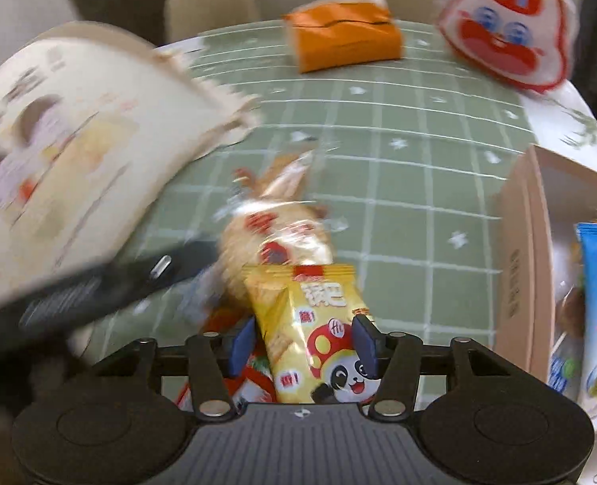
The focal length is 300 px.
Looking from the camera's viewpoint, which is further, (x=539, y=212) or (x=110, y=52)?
(x=110, y=52)

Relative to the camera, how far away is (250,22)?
913mm

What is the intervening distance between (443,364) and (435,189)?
7.64 inches

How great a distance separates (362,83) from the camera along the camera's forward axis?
1.071 feet

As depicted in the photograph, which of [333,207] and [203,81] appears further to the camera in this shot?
[203,81]

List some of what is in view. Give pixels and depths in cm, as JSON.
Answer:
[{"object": "yellow panda snack bag", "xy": [319, 340], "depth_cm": 12.2}, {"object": "cardboard box", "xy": [522, 268], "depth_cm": 15.2}]

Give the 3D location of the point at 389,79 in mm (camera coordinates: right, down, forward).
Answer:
(115, -209, 327)

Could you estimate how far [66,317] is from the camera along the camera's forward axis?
86mm

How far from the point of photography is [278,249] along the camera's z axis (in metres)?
0.164

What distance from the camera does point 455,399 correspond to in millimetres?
53

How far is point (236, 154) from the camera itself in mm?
293

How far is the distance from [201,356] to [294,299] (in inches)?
2.39

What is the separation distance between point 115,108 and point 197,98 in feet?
0.300

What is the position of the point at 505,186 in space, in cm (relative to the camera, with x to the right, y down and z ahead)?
(17.6, -4.9, 20.5)

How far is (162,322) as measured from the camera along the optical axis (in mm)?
215

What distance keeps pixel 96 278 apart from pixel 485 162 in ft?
1.030

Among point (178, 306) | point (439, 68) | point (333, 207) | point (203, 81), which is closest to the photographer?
point (178, 306)

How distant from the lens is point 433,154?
25.6cm
